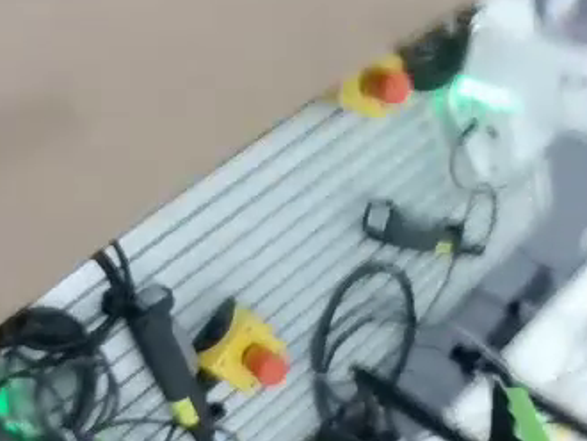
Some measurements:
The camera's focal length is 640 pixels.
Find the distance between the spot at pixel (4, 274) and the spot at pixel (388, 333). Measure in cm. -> Approx. 61.0 cm.
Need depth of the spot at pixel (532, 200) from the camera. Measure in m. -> Approx. 1.022 m.
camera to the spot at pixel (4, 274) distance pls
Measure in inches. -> Approx. 16.8 in.
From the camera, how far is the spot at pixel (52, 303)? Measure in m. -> Approx. 0.589 m.
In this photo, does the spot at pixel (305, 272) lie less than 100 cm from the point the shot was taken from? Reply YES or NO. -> YES.
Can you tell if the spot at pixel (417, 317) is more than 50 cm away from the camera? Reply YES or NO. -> YES.
